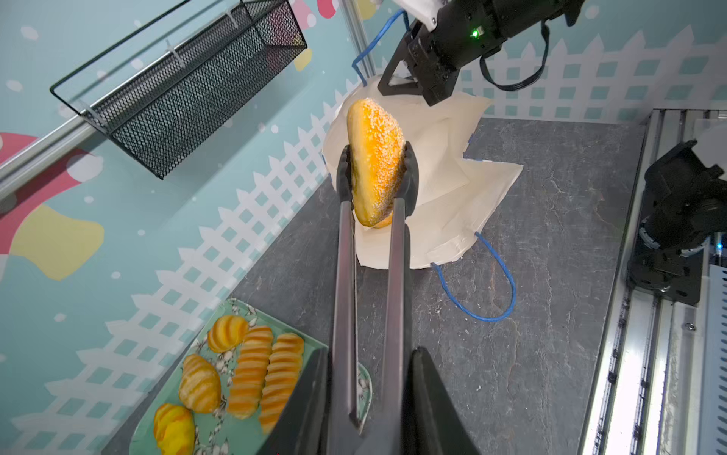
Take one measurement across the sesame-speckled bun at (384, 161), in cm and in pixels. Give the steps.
True size ≈ 3.0 cm
Endpoints: (352, 164), (403, 160)
Apparent size = √((403 - 352)² + (164 - 160)²) = 51 px
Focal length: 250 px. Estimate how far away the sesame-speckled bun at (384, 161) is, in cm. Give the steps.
Depth = focal length × true size / apparent size = 250 × 3.0 / 51 = 14.7 cm
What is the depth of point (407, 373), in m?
0.08
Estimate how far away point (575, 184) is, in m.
0.51
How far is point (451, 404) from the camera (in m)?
0.07
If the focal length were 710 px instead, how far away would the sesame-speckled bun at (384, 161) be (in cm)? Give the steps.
Depth = focal length × true size / apparent size = 710 × 3.0 / 51 = 41.8 cm
